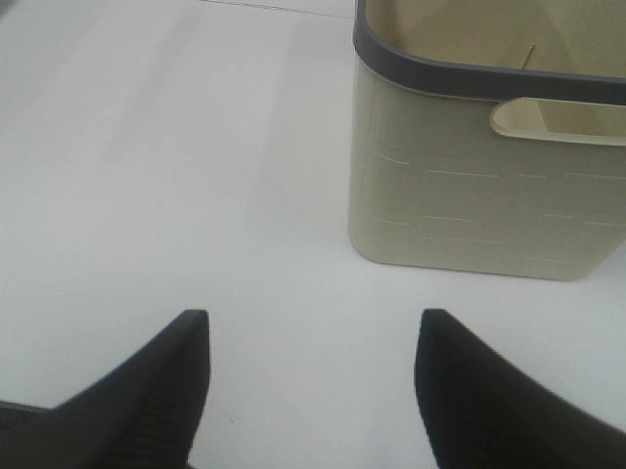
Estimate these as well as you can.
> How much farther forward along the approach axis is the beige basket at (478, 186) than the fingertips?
Approx. 0.201 m.
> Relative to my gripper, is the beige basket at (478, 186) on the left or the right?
Right.
